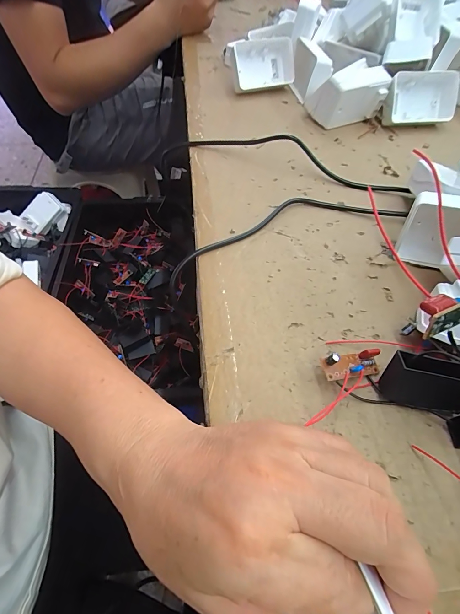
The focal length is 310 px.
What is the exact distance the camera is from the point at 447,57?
0.444 meters

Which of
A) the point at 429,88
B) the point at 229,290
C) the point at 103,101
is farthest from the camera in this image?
the point at 103,101

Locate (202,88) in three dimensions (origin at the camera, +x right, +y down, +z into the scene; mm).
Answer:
(-42, -325, 496)

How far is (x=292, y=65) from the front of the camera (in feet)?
1.610

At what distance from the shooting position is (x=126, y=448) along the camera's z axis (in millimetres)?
145

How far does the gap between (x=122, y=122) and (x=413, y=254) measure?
77.0 cm

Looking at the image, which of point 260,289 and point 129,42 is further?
point 129,42

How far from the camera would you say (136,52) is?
69.1 cm

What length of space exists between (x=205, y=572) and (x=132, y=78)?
926 millimetres

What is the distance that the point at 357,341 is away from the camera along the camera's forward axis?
0.235 metres

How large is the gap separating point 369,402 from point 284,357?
6.3 centimetres

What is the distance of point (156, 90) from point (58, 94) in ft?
0.759

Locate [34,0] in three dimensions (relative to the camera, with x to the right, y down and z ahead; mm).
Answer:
(-339, -528, 579)

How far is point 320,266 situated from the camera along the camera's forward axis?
0.930ft

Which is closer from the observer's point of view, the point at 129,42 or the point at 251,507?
the point at 251,507

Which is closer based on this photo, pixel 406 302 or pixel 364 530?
pixel 364 530

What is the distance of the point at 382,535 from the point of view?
0.322ft

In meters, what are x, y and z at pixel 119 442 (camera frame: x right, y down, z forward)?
(-0.054, 0.066, 0.148)

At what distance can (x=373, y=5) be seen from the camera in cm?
44.8

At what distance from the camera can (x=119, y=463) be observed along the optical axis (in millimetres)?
141

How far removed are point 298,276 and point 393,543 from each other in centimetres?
20.5

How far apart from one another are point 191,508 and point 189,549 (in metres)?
0.012

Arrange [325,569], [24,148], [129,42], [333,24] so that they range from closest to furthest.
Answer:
[325,569] → [333,24] → [129,42] → [24,148]
